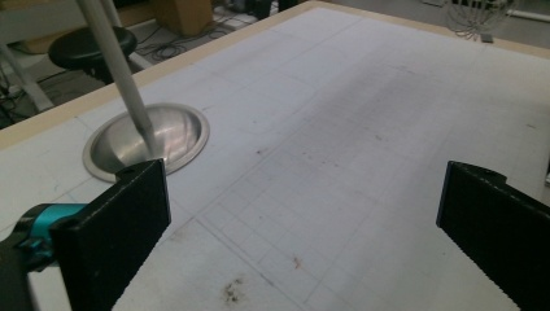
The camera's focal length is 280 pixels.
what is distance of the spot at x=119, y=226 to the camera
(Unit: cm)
6.9 cm.
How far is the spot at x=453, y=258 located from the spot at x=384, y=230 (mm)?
That's roughly 56 mm.
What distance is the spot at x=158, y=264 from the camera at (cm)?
Roughly 22.7 cm.
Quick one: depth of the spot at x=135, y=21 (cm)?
Around 235.7 cm.
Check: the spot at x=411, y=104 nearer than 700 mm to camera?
Yep.
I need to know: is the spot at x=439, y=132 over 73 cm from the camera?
Nope.
